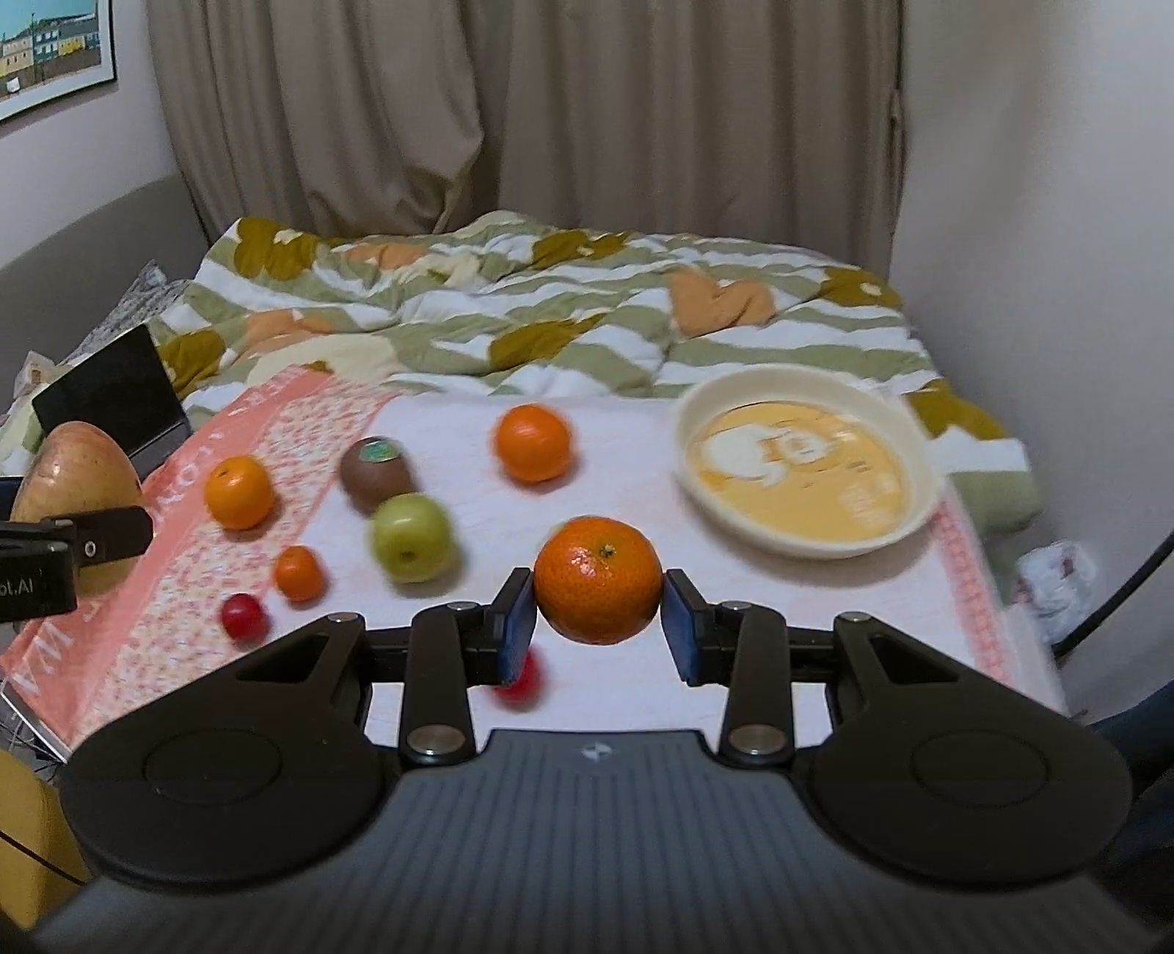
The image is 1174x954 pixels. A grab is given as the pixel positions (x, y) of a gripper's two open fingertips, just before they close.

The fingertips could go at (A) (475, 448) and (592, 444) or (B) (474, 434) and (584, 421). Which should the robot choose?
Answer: A

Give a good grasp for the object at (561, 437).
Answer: [[474, 465], [591, 450]]

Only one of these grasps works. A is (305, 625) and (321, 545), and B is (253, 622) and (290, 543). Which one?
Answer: A

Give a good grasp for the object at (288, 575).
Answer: [[285, 625], [314, 543]]

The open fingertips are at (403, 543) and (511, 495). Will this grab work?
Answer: No

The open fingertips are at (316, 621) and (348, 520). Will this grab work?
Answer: No

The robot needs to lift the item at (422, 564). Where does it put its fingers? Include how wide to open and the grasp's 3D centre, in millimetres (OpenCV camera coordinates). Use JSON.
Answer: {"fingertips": [[353, 572], [478, 526]], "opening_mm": 84, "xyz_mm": [-109, 59, 319]}

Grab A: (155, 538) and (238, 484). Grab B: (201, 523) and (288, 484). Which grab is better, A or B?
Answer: B

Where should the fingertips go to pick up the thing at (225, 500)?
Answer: [[199, 531], [290, 475]]

